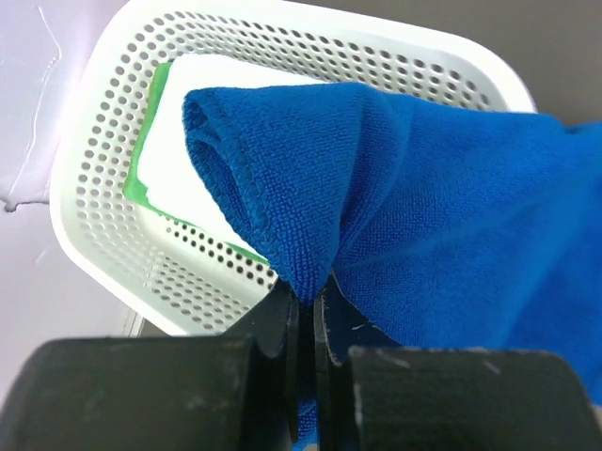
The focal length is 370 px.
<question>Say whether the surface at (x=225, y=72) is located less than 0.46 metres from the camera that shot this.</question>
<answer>Yes.</answer>
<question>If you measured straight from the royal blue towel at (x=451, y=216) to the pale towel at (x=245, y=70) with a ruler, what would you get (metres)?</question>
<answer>0.204 metres.</answer>
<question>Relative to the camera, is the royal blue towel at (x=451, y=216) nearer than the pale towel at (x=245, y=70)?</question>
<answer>Yes.</answer>
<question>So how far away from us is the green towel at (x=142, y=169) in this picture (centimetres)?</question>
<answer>30.4 centimetres.</answer>
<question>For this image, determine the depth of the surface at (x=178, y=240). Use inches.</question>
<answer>14.4 inches.</answer>
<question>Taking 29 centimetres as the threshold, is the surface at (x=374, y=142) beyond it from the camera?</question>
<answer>No.</answer>
